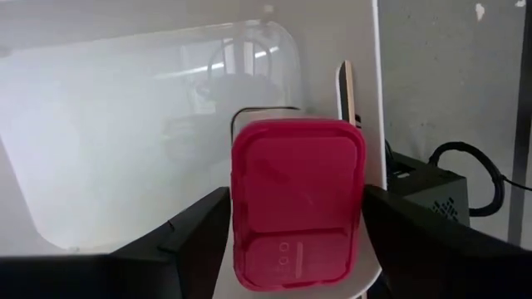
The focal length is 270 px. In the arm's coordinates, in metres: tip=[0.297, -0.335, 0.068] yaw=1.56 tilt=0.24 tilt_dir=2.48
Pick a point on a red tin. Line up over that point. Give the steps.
Red tin: at (298, 202)
Where the gripper would land: (294, 196)
Error right in the image ≈ -0.003 m
Error up in the image ≈ 0.004 m
Image right, in the arm's axes = (cos(yaw), sin(yaw)) = (cos(1.56), sin(1.56)) = (0.011, 1.000)
Image up, in the arm's axes = (-sin(yaw), cos(yaw)) = (-1.000, 0.011)
Move = error right × image right + error up × image up = -0.003 × (0.011, 1.000) + 0.004 × (-1.000, 0.011) = (-0.004, -0.003) m
Goal = tip + move = (0.297, -0.335) + (-0.004, -0.003) = (0.293, -0.338) m
Distance to move = √((-0.004)² + (-0.003)²) = 0.005 m
Lined up before the move (within 0.02 m)? 0.005 < 0.02, so yes
